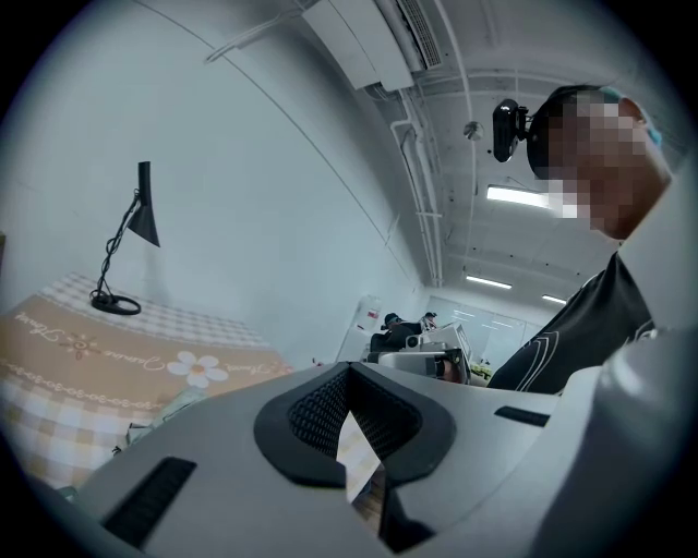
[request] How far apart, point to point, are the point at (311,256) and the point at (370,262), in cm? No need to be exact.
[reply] It comes to 95 cm.
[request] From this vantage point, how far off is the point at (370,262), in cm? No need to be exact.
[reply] I'd estimate 208 cm.
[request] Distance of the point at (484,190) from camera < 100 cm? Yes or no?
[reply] No
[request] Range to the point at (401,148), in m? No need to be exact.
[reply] Around 1.40 m.
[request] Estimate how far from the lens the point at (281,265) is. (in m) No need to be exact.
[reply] Roughly 1.14 m from the viewpoint.
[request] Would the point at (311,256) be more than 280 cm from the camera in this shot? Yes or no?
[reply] No
